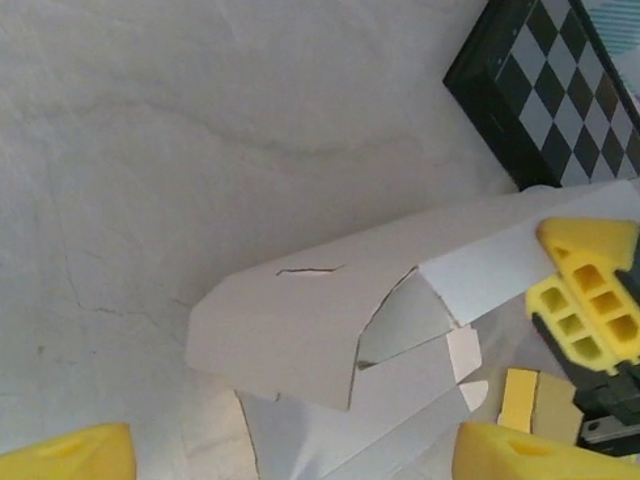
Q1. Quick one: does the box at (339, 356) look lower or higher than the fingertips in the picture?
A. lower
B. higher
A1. B

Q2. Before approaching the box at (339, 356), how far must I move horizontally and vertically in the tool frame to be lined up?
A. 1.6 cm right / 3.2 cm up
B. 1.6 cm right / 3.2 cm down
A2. B

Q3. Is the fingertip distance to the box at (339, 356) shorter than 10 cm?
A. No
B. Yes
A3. B

